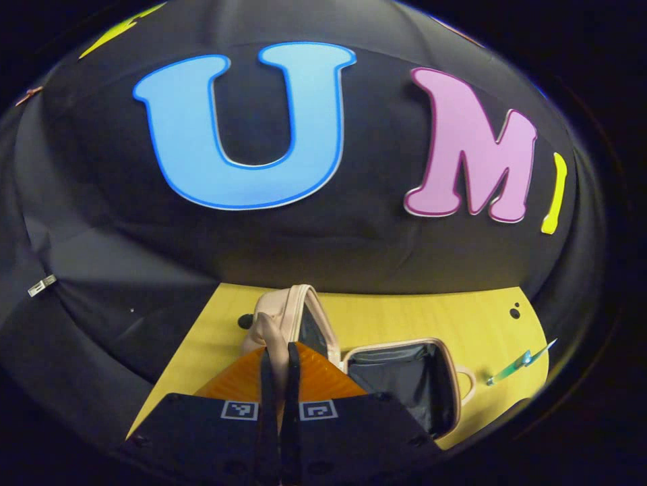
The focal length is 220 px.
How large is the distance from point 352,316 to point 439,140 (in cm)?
48.1

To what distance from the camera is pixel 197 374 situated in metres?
0.315

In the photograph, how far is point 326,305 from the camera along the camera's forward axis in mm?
552

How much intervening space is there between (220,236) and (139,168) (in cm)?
22.8

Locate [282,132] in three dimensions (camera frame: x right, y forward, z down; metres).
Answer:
(-0.049, 0.256, -0.171)

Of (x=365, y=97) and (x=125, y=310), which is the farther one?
(x=125, y=310)

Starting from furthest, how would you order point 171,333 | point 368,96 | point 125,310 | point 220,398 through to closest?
point 171,333
point 125,310
point 368,96
point 220,398

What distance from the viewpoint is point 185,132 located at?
0.228 metres

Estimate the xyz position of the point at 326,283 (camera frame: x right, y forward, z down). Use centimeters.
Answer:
(1.0, 54.1, 11.7)

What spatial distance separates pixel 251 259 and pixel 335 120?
367 millimetres

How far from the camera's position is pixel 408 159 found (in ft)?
0.991

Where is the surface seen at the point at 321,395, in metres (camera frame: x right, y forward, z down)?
(0.003, 0.066, 0.068)

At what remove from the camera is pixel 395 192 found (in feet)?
1.113

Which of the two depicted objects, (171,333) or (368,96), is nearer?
(368,96)

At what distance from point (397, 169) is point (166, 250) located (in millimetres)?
534

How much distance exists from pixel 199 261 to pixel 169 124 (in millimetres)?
379

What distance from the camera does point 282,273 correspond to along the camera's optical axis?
1.675 feet

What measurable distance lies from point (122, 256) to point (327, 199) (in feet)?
1.694

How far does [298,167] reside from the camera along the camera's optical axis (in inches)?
11.58

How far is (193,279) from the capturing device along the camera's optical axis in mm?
523

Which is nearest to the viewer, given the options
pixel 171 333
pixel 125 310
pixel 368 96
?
pixel 368 96

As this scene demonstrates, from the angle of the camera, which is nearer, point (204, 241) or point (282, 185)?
point (282, 185)

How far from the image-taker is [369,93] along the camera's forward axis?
0.231 meters
